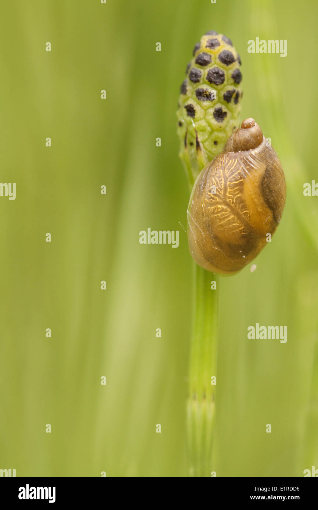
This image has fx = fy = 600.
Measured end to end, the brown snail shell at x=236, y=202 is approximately 1.2 cm.
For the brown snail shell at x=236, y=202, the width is 0.8 cm.
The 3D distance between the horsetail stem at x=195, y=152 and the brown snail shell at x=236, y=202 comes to 0.6 cm.
